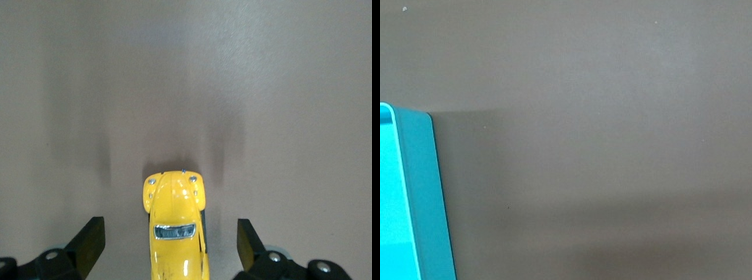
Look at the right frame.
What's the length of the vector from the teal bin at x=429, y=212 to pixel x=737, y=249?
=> 43.0cm
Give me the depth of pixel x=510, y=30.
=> 55.1cm
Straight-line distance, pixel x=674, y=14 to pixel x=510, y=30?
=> 22.6cm
